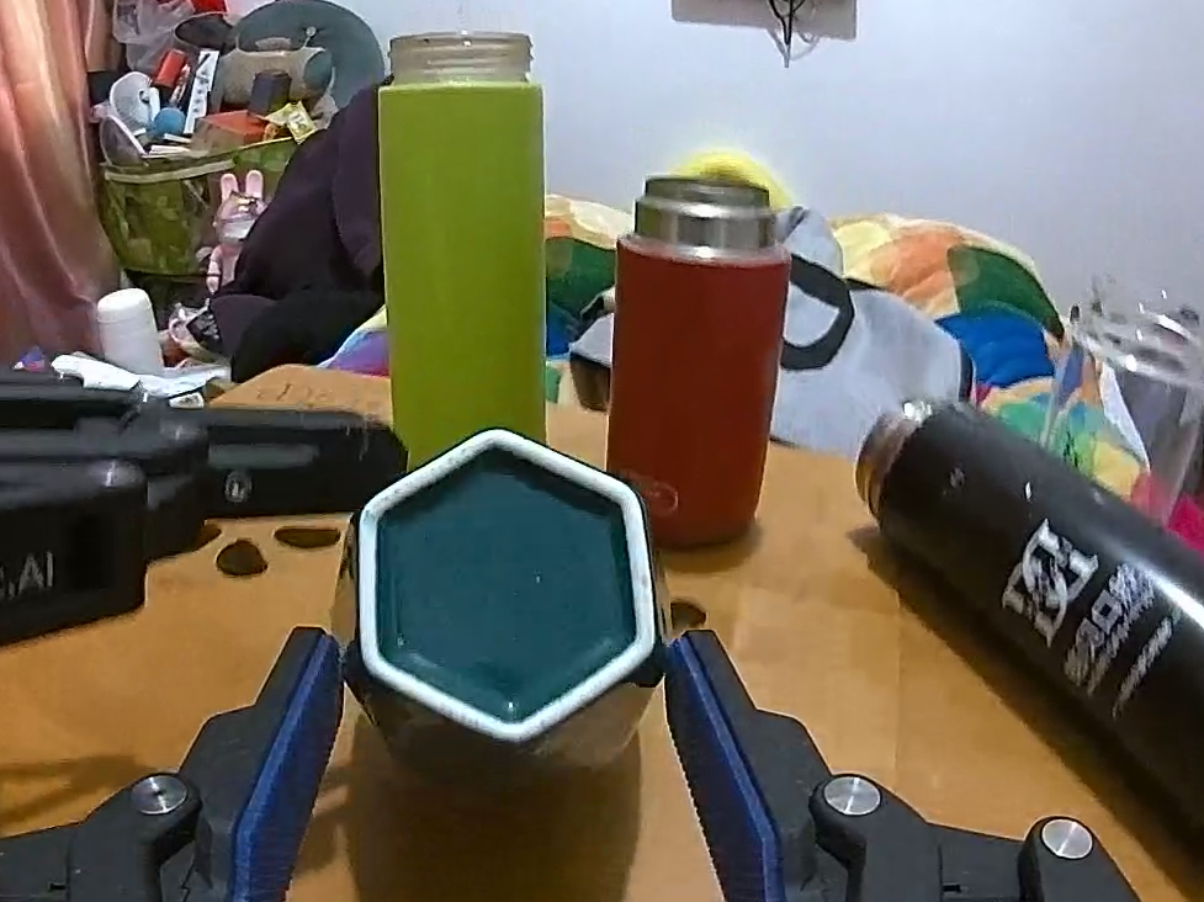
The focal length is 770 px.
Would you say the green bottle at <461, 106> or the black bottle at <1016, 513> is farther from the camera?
The green bottle
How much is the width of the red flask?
0.057 metres
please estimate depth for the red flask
0.227 metres
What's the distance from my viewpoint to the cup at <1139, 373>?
0.192 metres
